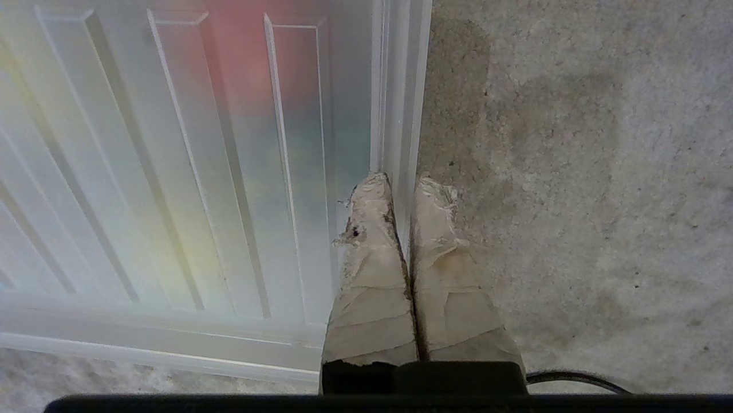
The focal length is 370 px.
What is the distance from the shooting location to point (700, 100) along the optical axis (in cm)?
15.8

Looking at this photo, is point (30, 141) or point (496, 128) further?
point (30, 141)

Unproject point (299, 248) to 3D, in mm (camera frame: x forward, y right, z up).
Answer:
(243, -45, -26)

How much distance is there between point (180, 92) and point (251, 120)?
0.123 feet

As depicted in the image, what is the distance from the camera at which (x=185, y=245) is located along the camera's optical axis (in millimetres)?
259

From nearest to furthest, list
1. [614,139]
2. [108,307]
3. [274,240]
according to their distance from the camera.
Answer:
[614,139], [274,240], [108,307]

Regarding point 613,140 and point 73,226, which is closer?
point 613,140

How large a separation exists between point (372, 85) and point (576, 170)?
0.361 ft

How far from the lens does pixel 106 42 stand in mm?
178

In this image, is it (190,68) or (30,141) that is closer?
(190,68)

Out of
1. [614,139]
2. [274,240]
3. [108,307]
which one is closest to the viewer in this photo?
[614,139]

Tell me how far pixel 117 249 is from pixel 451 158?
249 millimetres

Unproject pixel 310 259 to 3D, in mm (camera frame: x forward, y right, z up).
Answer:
(248, -38, -34)

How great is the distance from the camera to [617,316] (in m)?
0.233

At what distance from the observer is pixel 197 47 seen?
0.565 ft

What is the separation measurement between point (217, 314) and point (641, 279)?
0.302 metres

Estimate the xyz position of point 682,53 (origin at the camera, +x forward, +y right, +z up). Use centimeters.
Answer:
(14.9, 12.8, 6.3)

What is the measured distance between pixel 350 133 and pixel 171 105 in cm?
9.6

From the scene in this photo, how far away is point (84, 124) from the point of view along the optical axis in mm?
208

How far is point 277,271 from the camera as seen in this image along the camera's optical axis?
26.1 centimetres

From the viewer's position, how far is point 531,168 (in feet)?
0.609

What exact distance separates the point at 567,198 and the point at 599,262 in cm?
5.1

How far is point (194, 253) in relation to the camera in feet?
0.861
